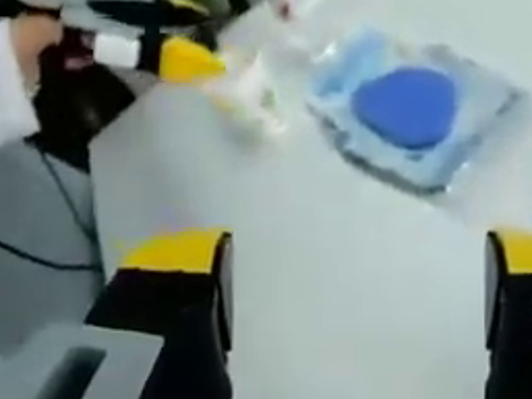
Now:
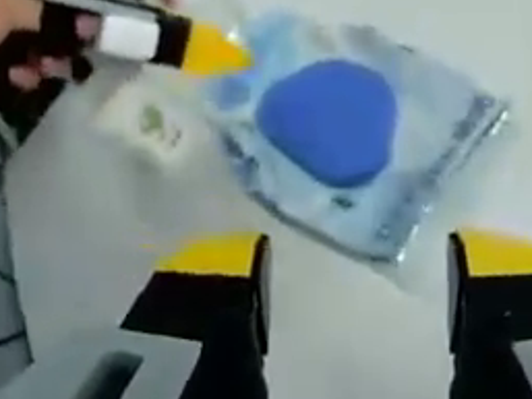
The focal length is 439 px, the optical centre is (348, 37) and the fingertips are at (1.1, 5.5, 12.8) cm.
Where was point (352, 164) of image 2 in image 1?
[422, 134]
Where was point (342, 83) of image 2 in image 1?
[418, 82]
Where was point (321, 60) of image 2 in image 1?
[404, 67]
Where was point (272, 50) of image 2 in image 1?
[365, 58]
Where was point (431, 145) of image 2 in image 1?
[480, 121]
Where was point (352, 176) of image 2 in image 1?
[422, 142]
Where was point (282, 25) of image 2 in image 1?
[373, 41]
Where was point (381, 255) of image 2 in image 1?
[438, 185]
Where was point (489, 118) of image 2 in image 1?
[520, 105]
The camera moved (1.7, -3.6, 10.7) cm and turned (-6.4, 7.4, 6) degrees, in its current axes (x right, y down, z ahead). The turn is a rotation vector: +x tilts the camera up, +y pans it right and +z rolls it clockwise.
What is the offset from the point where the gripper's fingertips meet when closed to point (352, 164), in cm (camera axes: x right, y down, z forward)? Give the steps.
Match in image 1: (422, 134)
Lens distortion: small
Corrected for the turn = (422, 134) rotated by (6.4, -7.4, -6) degrees = (371, 78)
Disparity in y = 78 − 164 = -86 px
Pixels from centre = 78 − 37 = 41 px
Depth = (focal length × move down − pixels from centre × move ahead) / disparity = (439 × (-3.6) − 41 × 10.7) / (-86) = (-1580.4 − 438.7) / (-86) = -2019.1 / (-86) = 23.5 cm
Right of the camera ≈ 0.2 cm
Down from the camera ≈ 7.0 cm
From the fingertips = (right, down, depth) − fingertips = (0.2, 7.0, 23.5) − (1.1, 5.5, 12.8) = (-0.9, 1.5, 10.7) cm
Would the fingertips close on that exact spot? no
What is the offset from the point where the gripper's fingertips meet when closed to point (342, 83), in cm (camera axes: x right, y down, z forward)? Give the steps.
Match in image 1: (418, 82)
Lens distortion: small
Corrected for the turn = (418, 82) rotated by (6.4, -7.4, -6) degrees = (362, 28)
Disparity in y = 28 − 83 = -55 px
Pixels from centre = 28 − 37 = -9 px
Depth = (focal length × move down − pixels from centre × move ahead) / disparity = (439 × (-3.6) − (-9) × 10.7) / (-55) = (-1580.4 − (-96.3)) / (-55) = -1484.1 / (-55) = 27.0 cm
Right of the camera = (x − centre x) × depth / focal length = (342 − 348) × 27.0 / 439 = -0.4 cm
Down from the camera = (y − centre y) × depth / focal length = (83 − 37) × 27.0 / 439 = 2.8 cm
From the fingertips = (right, down, depth) − fingertips = (-0.4, 2.8, 27.0) − (1.1, 5.5, 12.8) = (-1.5, -2.7, 14.2) cm
Would the fingertips close on that exact spot? no
